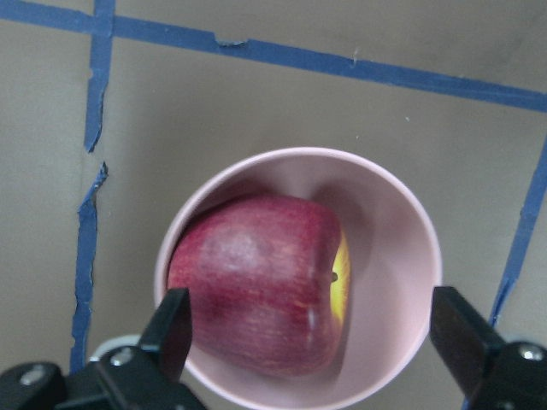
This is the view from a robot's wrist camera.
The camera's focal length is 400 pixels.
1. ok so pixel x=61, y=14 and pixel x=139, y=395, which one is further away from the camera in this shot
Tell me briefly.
pixel x=61, y=14
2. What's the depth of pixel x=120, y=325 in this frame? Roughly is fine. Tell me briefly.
23 cm.
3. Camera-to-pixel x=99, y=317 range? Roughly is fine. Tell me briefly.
23 cm or so.
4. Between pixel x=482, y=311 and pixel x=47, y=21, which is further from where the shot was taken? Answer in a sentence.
Pixel x=482, y=311 is further.
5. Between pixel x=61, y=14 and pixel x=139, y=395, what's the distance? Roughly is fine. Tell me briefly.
Approximately 19 cm.
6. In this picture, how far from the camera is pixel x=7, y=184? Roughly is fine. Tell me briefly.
21 cm from the camera.
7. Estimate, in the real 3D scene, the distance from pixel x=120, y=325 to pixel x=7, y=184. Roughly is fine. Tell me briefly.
Roughly 10 cm.
